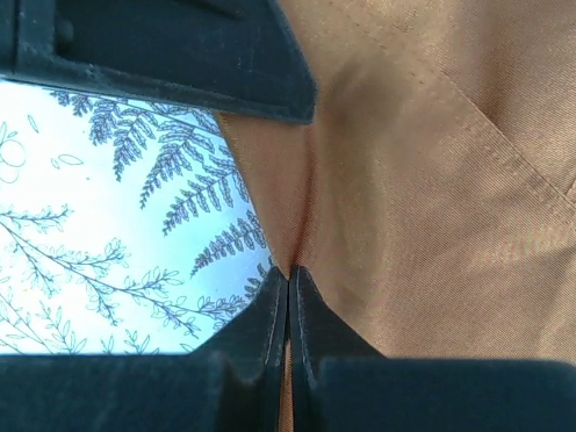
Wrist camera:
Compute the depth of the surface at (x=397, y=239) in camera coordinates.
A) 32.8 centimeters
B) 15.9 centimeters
B)
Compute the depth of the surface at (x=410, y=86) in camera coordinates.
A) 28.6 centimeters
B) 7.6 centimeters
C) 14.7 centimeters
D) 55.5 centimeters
C)
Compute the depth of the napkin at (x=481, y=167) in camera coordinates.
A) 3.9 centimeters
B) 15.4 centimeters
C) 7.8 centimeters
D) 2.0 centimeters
B)
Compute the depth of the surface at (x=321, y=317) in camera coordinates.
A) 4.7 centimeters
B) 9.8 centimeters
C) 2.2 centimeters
B)
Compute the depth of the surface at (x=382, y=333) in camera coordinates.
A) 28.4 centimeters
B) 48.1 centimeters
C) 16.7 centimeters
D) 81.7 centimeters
C)
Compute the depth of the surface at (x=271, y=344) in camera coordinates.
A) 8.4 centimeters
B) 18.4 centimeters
A)
